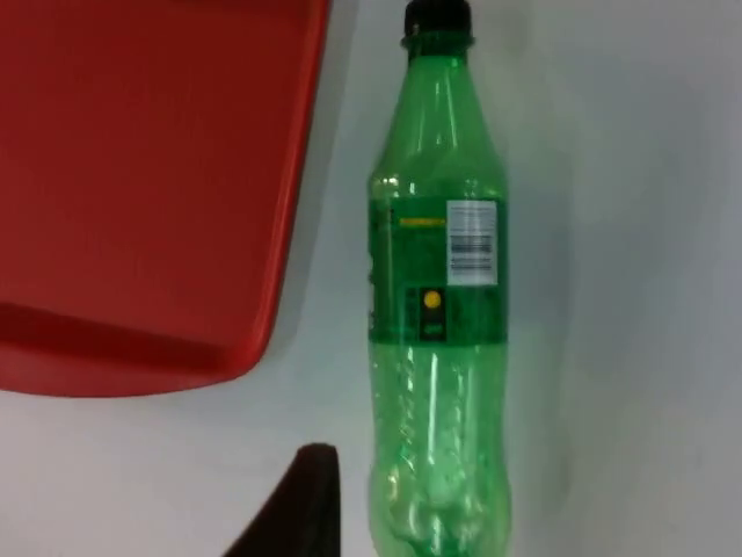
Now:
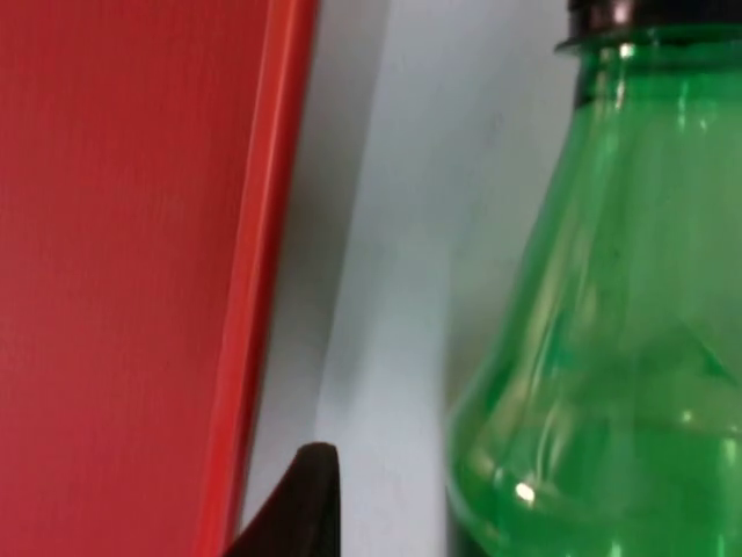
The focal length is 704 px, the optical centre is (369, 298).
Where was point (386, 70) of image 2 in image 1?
[354, 59]
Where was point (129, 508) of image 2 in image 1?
[236, 255]
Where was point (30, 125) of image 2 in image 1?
[205, 82]
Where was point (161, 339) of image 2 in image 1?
[255, 175]
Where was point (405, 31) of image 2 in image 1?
[362, 44]
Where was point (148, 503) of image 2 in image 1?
[245, 252]
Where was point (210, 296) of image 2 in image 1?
[277, 155]
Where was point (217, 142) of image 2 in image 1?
[283, 88]
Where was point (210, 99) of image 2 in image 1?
[281, 71]
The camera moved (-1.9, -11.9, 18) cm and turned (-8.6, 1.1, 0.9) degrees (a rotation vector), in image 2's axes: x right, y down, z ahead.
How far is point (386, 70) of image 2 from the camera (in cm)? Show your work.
In image 1: (354, 59)
Lens distortion: small
Corrected for the turn = (354, 59) rotated by (8.6, -1.1, -0.9) degrees = (334, -66)
Disparity in y = -66 - 70 = -136 px
Pixels from centre = -66 - 298 = -364 px
Depth = (focal length * move down - pixels from centre * move ahead) / disparity = (704 * (-11.9) - (-364) * 18) / (-136) = (-8377.6 - (-6552)) / (-136) = -1825.6 / (-136) = 13.4 cm
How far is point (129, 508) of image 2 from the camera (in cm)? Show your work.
In image 1: (236, 255)
Lens distortion: small
Corrected for the turn = (236, 255) rotated by (8.6, -1.1, -0.9) degrees = (218, 149)
Disparity in y = 149 - 508 = -359 px
Pixels from centre = 149 - 298 = -149 px
Depth = (focal length * move down - pixels from centre * move ahead) / disparity = (704 * (-11.9) - (-149) * 18) / (-359) = (-8377.6 - (-2682)) / (-359) = -5695.6 / (-359) = 15.9 cm
